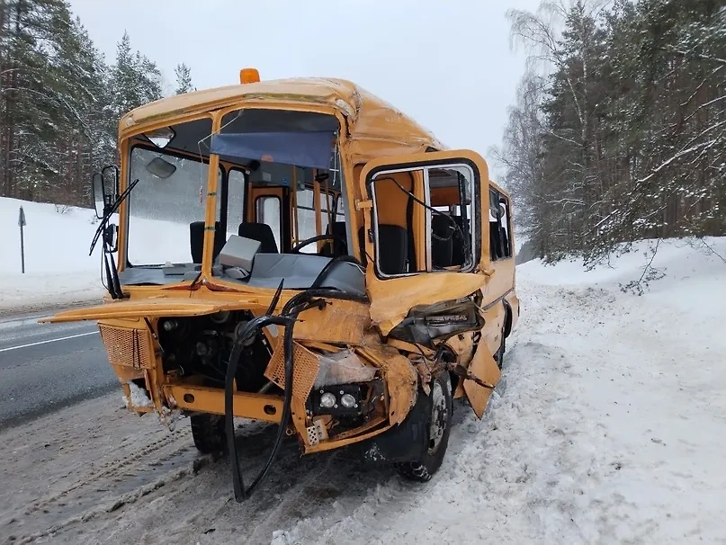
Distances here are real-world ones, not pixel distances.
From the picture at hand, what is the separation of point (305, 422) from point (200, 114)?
2.23 m

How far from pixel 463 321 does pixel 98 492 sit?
9.77 ft

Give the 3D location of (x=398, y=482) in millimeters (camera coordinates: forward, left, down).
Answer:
(3914, -265, 1545)

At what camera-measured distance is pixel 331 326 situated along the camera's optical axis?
3.30 metres

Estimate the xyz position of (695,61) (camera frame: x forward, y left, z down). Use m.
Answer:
(9.52, -5.95, -3.77)

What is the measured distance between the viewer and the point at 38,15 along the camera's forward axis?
24312 mm

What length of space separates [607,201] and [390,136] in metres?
8.79

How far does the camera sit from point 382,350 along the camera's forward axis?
3406 mm

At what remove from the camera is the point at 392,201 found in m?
4.13

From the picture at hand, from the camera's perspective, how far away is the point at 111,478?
165 inches

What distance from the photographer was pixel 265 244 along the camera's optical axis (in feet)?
14.9

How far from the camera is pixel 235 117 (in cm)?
366

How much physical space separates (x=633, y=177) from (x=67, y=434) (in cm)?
1044

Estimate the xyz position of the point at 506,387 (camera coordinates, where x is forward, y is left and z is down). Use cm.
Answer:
(578, -156, 125)

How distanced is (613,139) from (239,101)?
42.8ft

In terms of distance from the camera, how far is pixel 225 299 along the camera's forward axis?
356 centimetres

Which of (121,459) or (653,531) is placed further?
(121,459)

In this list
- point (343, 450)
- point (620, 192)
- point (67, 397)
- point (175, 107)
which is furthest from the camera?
point (620, 192)

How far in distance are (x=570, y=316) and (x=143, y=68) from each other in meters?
39.8

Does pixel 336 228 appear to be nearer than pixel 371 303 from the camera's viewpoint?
No

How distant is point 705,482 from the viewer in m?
3.33

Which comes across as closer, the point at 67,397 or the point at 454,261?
the point at 454,261

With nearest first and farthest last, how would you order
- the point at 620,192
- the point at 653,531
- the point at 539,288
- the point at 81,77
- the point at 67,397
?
the point at 653,531
the point at 67,397
the point at 620,192
the point at 539,288
the point at 81,77
